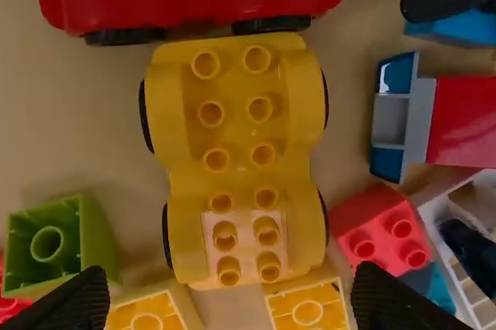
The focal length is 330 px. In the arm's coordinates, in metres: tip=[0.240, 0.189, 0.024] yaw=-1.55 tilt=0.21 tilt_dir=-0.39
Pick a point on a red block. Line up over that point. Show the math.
Red block: pixel (375, 227)
Where the gripper would land: (225, 237)
Error right in the picture ≈ 0.062 m
Error up in the picture ≈ -0.003 m
Picture right, in the arm's axes = (cos(yaw), sin(yaw)) = (cos(-1.55), sin(-1.55)) = (0.021, -1.000)
Picture up, in the arm's axes = (-sin(yaw), cos(yaw)) = (1.000, 0.021)
Move = error right × picture right + error up × picture up = 0.062 × (0.021, -1.000) + (-0.003) × (1.000, 0.021) = (-0.002, -0.062) m
New position = tip + move = (0.240, 0.189) + (-0.002, -0.062) = (0.238, 0.127) m
Distance to move = √((-0.002)² + (-0.062)²) = 0.062 m
Already lined up (within 0.02 m)? 0.062 ≥ 0.02, so no
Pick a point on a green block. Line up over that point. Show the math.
Green block: pixel (56, 239)
Where the gripper would land: (225, 237)
Error right in the picture ≈ -0.067 m
Error up in the picture ≈ -0.007 m
Picture right, in the arm's axes = (cos(yaw), sin(yaw)) = (cos(-1.55), sin(-1.55)) = (0.021, -1.000)
Picture up, in the arm's axes = (-sin(yaw), cos(yaw)) = (1.000, 0.021)
Move = error right × picture right + error up × picture up = -0.067 × (0.021, -1.000) + (-0.007) × (1.000, 0.021) = (-0.008, 0.067) m
New position = tip + move = (0.240, 0.189) + (-0.008, 0.067) = (0.232, 0.256) m
Distance to move = √((-0.008)² + 0.067²) = 0.067 m
Already lined up (within 0.02 m)? 0.067 ≥ 0.02, so no
